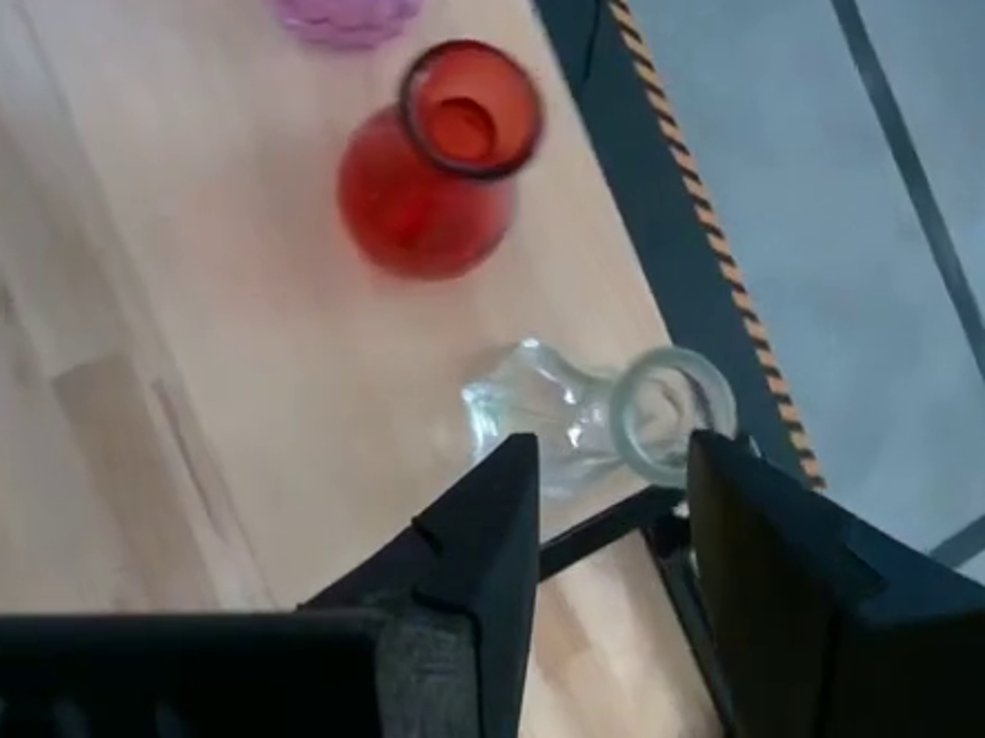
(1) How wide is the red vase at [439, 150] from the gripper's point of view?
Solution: ~5.9 cm
